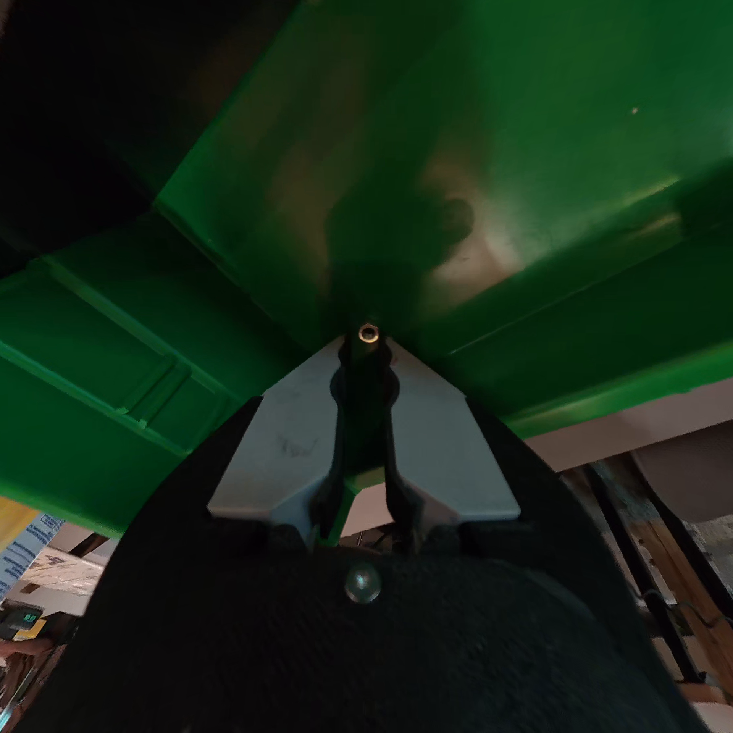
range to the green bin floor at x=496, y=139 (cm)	10.0
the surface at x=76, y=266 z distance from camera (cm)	9.5
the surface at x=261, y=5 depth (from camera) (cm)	8.1
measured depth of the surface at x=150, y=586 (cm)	5.2
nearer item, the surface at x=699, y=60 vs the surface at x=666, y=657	surface at x=699, y=60
